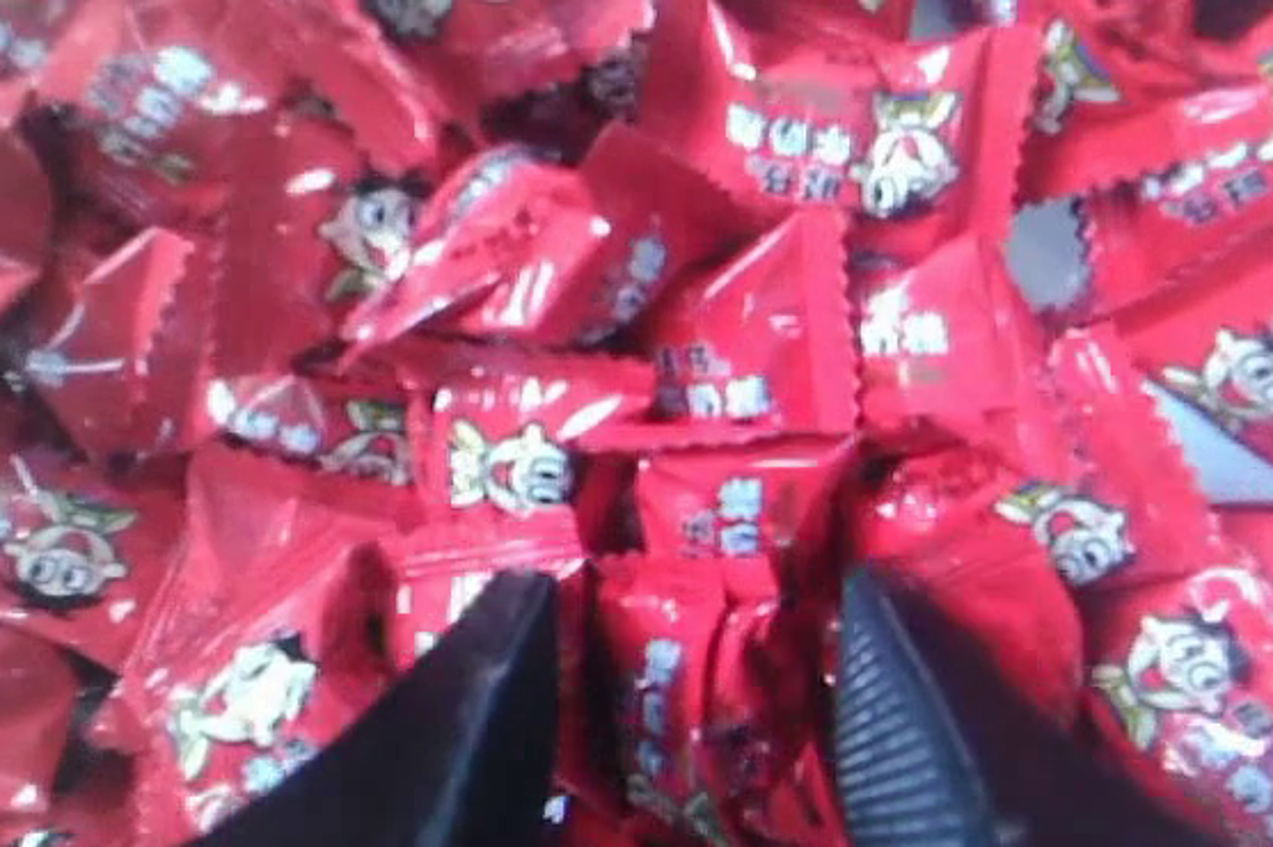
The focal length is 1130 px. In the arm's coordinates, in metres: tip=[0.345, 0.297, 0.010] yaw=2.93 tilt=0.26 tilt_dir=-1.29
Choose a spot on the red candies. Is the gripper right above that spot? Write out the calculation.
Red candies: pixel (690, 690)
Going straight down, the gripper lands at: (697, 644)
Offset right in the image ≈ 0.000 m
Offset up in the image ≈ -0.001 m
Image right, in the arm's axes = (cos(yaw), sin(yaw)) = (cos(2.93), sin(2.93)) = (-0.978, 0.210)
Image up, in the arm's axes = (-sin(yaw), cos(yaw)) = (-0.210, -0.978)
Move = offset right × image right + offset up × image up = 0.000 × (-0.978, 0.210) + (-0.001) × (-0.210, -0.978) = (0.000, 0.001) m
New position = tip + move = (0.345, 0.297) + (0.000, 0.001) = (0.345, 0.298) m
Length of the move = √(0.000² + 0.001²) = 0.001 m
Lined up (within 0.02 m)? 0.001 < 0.02, so yes
